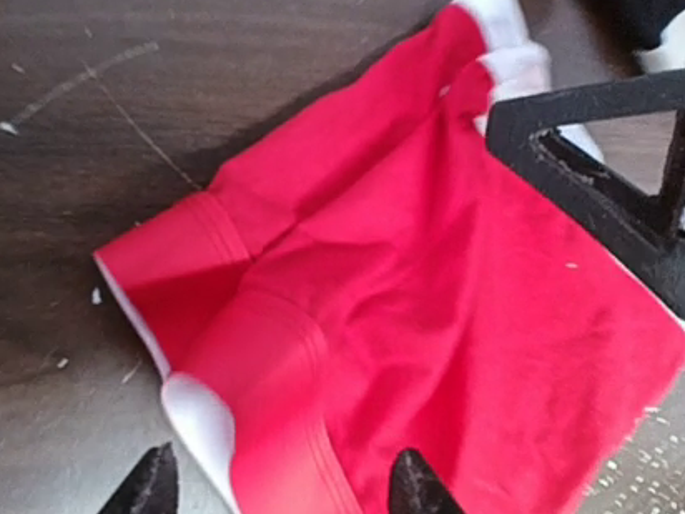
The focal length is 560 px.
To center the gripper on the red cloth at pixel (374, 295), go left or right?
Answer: right
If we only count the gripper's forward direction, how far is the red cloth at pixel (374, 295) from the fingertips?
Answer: approx. 7.5 cm
